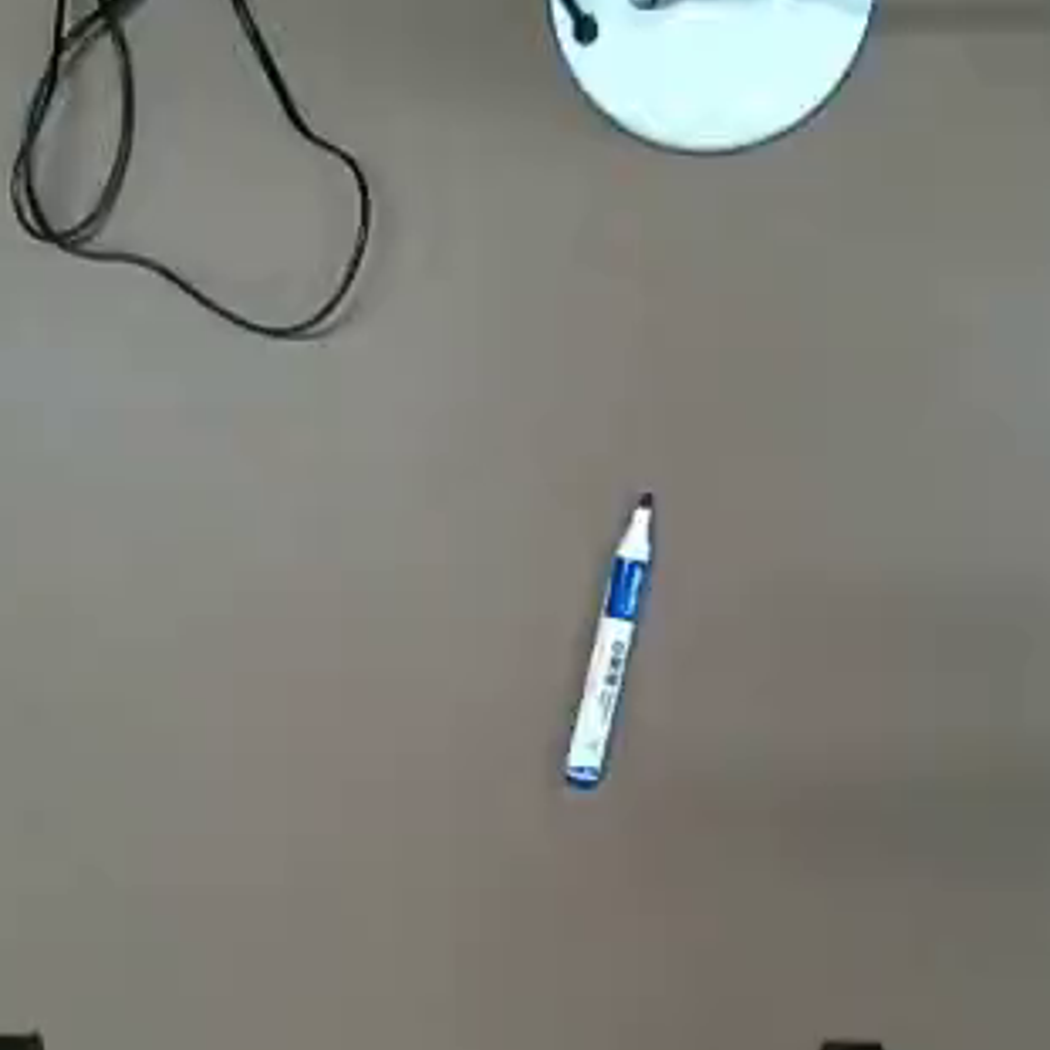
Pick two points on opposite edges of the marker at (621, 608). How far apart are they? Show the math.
Actual size ≈ 13.9 cm
Opposite edges: (580, 789), (648, 493)
Size in pixels = √((648 - 580)² + (789 - 493)²) = 304 px
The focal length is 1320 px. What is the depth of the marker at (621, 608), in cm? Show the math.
Distance from the camera = focal length × actual size / size in pixels = 1320 × 13.9 / 304 = 60.4 cm
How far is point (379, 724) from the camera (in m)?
0.615
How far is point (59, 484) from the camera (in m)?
0.609
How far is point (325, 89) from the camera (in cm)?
58.3
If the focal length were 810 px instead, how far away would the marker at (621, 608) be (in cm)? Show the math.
Distance from the camera = focal length × actual size / size in pixels = 810 × 13.9 / 304 = 37.0 cm
